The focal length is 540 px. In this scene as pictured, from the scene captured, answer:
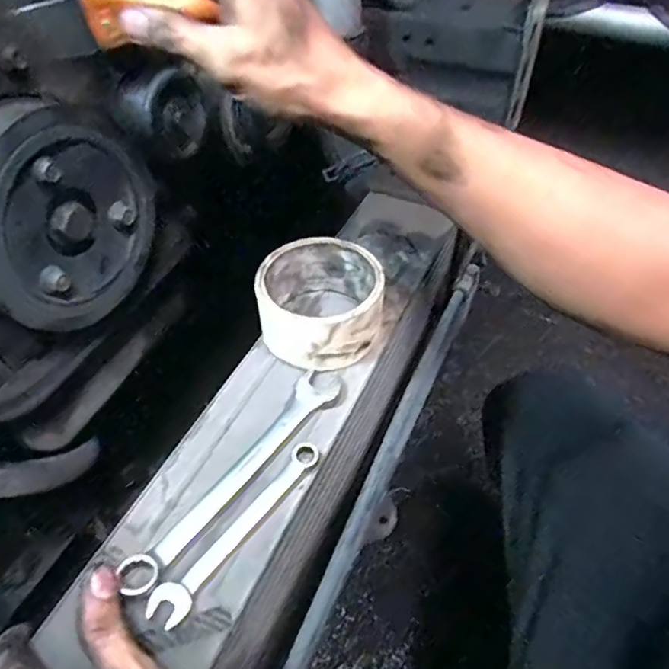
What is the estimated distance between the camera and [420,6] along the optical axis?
22.97 inches

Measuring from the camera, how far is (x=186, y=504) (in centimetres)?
32.3

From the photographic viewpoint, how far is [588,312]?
1.166ft

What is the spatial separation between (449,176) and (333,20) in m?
0.302

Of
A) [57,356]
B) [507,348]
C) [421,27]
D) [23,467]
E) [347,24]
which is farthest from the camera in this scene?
[507,348]

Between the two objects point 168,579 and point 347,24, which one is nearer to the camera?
point 168,579

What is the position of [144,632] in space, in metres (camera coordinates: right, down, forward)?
(-0.099, 0.156, 0.277)

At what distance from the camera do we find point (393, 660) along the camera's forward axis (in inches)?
28.83

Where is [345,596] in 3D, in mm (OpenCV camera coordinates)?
(15, 377, 778)

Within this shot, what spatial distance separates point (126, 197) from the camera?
402 millimetres

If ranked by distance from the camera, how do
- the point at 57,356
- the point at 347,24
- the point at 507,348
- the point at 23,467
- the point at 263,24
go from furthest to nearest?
the point at 507,348
the point at 347,24
the point at 23,467
the point at 57,356
the point at 263,24

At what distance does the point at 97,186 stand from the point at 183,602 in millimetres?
281

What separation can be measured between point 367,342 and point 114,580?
21.5cm

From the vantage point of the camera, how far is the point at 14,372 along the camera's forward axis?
1.291ft

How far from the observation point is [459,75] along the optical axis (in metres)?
0.613

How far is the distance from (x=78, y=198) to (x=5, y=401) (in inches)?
6.28

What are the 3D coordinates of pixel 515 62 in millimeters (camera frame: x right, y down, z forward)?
(190, -287, 579)

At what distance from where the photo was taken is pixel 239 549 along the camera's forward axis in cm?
30.7

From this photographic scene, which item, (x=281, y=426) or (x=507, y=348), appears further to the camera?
(x=507, y=348)

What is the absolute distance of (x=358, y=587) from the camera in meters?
0.789

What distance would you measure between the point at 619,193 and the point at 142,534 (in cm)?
34.9

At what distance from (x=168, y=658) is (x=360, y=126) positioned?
0.305 meters
